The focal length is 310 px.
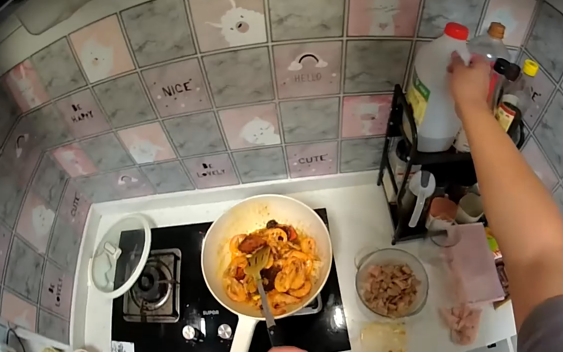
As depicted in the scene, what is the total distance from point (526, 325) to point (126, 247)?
1053 millimetres

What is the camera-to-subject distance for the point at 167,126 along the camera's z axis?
0.744 m

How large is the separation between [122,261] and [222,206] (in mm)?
407

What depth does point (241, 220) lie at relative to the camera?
791mm

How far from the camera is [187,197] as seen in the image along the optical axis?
0.960m

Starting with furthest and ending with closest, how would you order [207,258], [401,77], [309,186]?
[309,186], [207,258], [401,77]

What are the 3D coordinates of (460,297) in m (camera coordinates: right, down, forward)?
(0.470, 0.335, 0.682)

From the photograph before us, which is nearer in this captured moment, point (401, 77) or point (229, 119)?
point (401, 77)

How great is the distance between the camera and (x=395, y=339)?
65.2 cm

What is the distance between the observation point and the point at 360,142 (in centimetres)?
81.6

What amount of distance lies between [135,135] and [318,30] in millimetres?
538

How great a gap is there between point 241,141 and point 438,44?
52.8cm

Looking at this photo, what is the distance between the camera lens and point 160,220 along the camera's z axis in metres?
0.971

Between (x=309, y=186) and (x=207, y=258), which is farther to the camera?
(x=309, y=186)

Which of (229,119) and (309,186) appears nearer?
(229,119)

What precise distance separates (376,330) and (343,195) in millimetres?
408

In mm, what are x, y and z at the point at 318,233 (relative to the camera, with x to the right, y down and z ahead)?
(90, 144, 755)

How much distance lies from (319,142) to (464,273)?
0.521 meters

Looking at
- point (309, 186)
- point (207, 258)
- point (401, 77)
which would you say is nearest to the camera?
point (401, 77)

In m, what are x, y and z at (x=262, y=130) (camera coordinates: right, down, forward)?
(-0.051, -0.114, 0.771)

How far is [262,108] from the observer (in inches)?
28.34

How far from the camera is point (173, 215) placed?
96.6 centimetres

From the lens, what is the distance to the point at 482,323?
1.938ft
